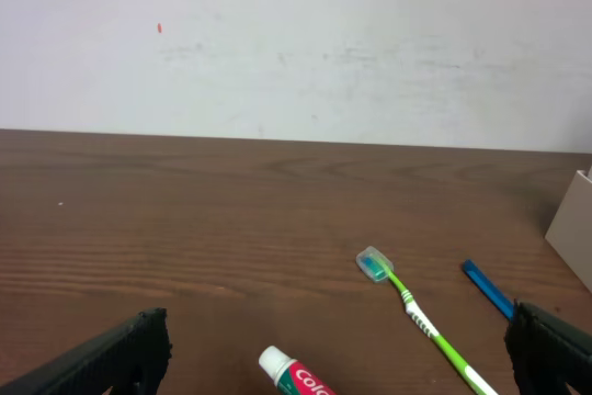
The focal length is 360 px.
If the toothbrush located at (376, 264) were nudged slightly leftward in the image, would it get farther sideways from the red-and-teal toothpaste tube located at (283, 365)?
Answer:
No
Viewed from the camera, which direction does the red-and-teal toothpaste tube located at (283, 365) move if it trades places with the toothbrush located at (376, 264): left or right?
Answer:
Right
